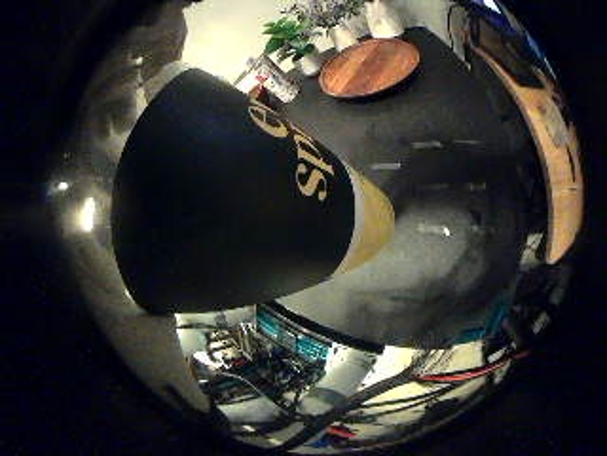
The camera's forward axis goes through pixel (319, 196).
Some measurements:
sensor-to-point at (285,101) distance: 45.0 centimetres.
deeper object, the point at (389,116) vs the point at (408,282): The point at (389,116).
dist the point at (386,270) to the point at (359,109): 32.6 centimetres.
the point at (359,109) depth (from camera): 28.9 centimetres.
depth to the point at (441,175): 18.1 centimetres.
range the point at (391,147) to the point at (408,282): 22.7 centimetres.
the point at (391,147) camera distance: 23.5 centimetres.
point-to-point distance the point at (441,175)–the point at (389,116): 15.0 centimetres.
